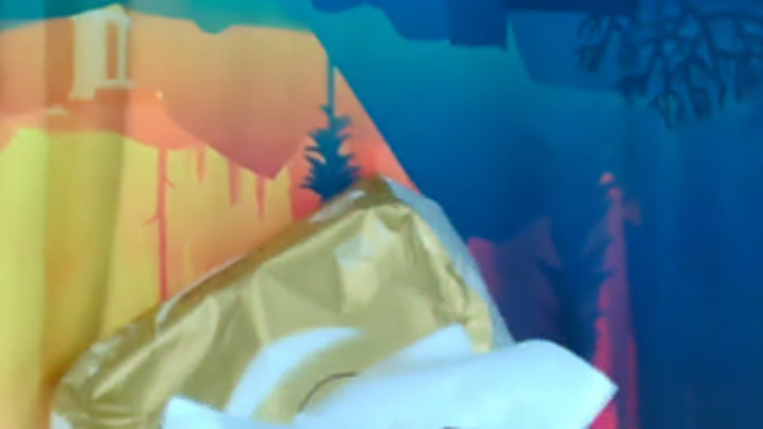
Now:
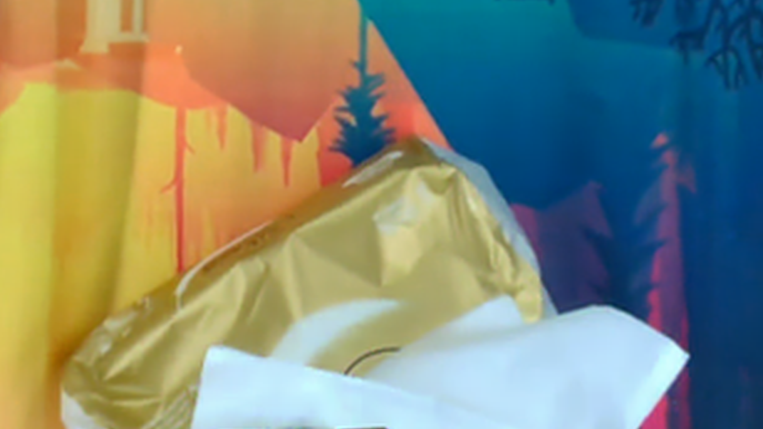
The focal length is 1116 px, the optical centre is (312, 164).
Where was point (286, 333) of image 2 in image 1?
[254, 358]
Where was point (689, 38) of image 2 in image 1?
[633, 83]
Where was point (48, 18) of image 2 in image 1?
[39, 68]
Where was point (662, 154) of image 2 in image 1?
[609, 191]
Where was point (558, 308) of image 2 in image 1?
[512, 334]
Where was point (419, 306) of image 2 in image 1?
[376, 333]
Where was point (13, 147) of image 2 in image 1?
[8, 185]
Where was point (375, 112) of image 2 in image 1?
[342, 152]
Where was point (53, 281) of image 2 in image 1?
[44, 308]
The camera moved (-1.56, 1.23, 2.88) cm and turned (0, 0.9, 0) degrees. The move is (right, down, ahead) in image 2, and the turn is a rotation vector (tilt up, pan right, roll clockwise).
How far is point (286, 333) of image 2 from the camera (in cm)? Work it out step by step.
Match in image 1: (254, 358)
Lens distortion: small
Without the rotation = (254, 358) rotated by (0, -0.9, 0) degrees = (236, 358)
Parallax in x = 236 - 286 = -50 px
Pixels from centre = 236 - 312 = -76 px
Depth = (focal length * move right - pixels from centre * move ahead) / parallax = (1116 * (-1.56) - (-76) * 2.88) / (-50) = (-1740.96 - (-218.88)) / (-50) = -1522.08 / (-50) = 30.4 cm
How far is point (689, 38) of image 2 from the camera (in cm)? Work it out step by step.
Match in image 1: (633, 83)
Lens distortion: small
Without the rotation = (633, 83) rotated by (0, -0.9, 0) degrees = (614, 83)
Parallax in x = 614 - 689 = -75 px
Pixels from centre = 614 - 312 = 302 px
Depth = (focal length * move right - pixels from centre * move ahead) / parallax = (1116 * (-1.56) - 302 * 2.88) / (-75) = (-1740.96 - 869.76) / (-75) = -2610.72 / (-75) = 34.8 cm
